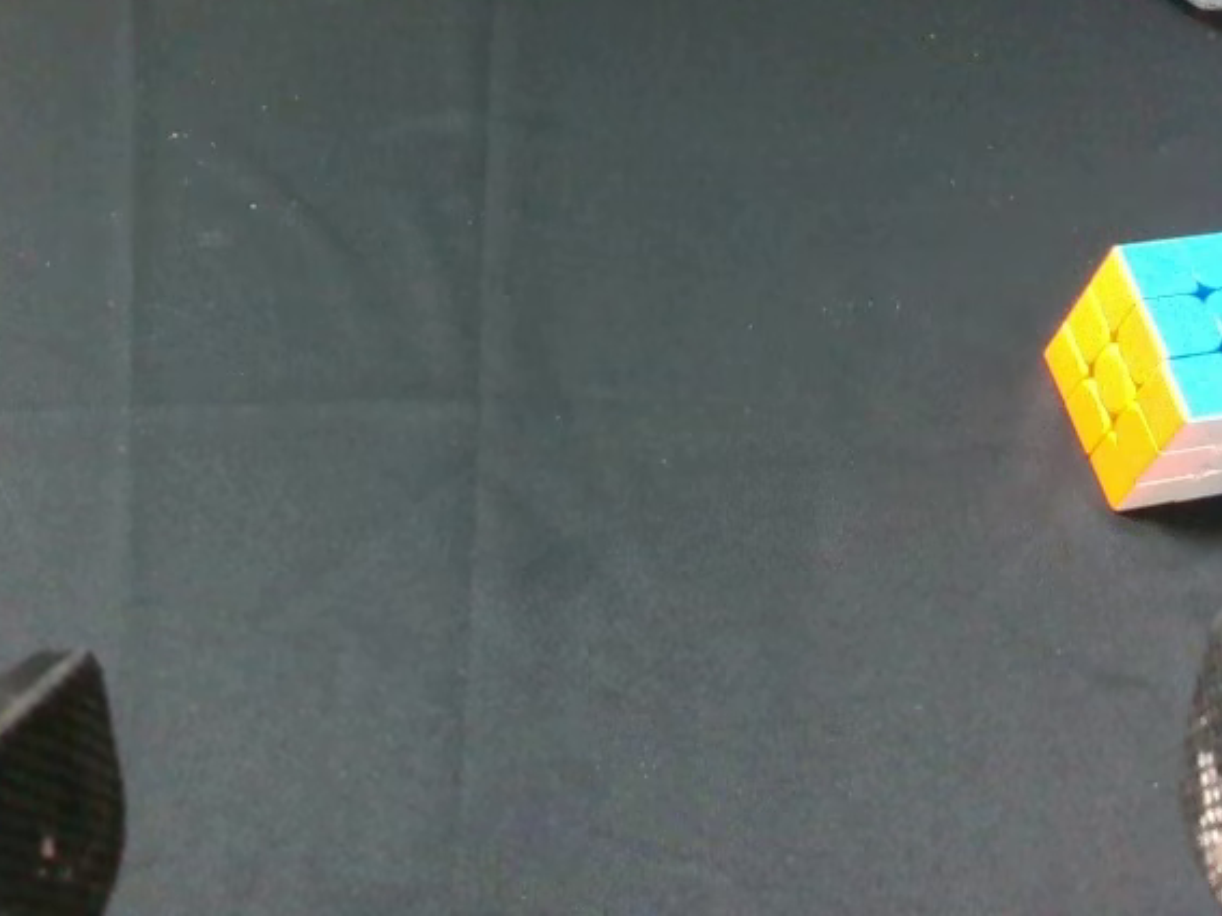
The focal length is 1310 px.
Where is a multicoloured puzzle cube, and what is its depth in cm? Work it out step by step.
Position in the image: (1160, 356)
Endpoints: (1155, 242), (1184, 499)
Size in the image = √((1184 - 1155)² + (499 - 242)²) = 259 px
Physical size ≈ 7.5 cm
Depth = focal length · physical size / size in the image = 1310 · 7.5 / 259 = 37.9 cm
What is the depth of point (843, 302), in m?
0.423
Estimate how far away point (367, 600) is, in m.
0.366
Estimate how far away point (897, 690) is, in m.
0.359
